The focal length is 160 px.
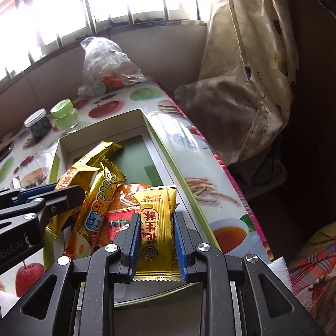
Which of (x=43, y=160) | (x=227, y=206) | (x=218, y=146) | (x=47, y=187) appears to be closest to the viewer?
(x=47, y=187)

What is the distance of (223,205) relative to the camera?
156 millimetres

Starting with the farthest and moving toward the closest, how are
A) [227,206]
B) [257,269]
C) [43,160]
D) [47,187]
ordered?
[43,160], [227,206], [47,187], [257,269]

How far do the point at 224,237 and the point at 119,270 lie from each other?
0.106 m

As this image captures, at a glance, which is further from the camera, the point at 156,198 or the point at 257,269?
the point at 156,198

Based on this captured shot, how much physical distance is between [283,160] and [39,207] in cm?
76.7

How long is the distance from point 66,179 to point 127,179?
79 mm

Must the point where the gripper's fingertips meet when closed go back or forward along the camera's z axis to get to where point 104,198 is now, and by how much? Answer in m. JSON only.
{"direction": "forward", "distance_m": 0.022}

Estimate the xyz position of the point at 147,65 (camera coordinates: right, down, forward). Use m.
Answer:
(-0.072, -0.404, 0.524)

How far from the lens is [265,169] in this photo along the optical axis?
0.541 metres

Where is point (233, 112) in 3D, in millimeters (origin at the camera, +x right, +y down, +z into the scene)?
(217, -184, 470)

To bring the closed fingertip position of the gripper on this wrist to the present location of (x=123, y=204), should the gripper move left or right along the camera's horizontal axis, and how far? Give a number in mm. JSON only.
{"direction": "left", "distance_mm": 37}

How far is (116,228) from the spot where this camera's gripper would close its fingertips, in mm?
39

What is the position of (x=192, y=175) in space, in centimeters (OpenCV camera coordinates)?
(3.0, 0.8, 18.7)

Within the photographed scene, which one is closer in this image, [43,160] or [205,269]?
[205,269]

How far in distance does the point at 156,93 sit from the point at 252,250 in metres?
0.381

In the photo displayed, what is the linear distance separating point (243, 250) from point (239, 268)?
7.1 centimetres

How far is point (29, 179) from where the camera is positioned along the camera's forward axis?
0.709 feet

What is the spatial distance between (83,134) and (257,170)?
1.901 ft

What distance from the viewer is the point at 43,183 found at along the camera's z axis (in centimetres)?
20.4

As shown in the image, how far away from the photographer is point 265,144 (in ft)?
1.418

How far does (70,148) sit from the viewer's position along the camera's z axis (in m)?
0.234

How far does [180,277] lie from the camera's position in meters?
0.089

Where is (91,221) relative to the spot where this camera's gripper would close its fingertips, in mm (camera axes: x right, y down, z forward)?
(-61, 6, 1)

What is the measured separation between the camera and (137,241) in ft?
0.300

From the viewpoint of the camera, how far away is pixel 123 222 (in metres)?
0.136

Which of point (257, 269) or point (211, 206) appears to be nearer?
point (257, 269)
